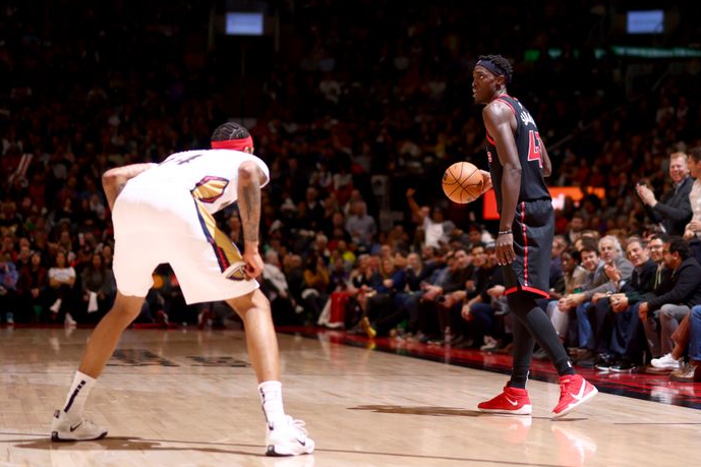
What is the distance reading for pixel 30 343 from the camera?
424 inches

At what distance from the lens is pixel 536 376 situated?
7778mm

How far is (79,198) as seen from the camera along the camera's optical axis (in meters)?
17.5

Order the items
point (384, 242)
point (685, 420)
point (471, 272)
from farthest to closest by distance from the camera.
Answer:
point (384, 242), point (471, 272), point (685, 420)

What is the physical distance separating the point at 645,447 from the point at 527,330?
124 centimetres

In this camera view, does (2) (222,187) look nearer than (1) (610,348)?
Yes

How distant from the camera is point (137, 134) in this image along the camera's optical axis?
19974 millimetres

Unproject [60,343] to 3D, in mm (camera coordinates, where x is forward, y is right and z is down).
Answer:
(10883, -2988, 1132)

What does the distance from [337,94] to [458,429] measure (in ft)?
55.9

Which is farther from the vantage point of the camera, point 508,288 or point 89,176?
point 89,176

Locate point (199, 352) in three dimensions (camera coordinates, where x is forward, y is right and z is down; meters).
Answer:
(9.84, -1.40, 1.11)

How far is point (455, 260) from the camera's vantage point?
39.6 feet

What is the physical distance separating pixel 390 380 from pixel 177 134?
44.0 feet

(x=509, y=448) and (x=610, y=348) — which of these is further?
(x=610, y=348)

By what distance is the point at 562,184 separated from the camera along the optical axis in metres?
16.5

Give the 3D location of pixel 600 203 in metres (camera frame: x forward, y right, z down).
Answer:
(14.44, 3.43, -0.40)

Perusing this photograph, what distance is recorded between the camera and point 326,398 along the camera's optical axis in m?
6.23

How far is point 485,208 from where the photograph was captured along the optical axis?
1669cm

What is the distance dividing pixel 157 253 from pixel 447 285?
26.1 feet

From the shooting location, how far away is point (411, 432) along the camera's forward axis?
4886 mm

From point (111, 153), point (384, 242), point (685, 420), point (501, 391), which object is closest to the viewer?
point (685, 420)

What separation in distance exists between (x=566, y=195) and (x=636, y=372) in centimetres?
656

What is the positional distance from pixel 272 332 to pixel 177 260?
1.62 ft
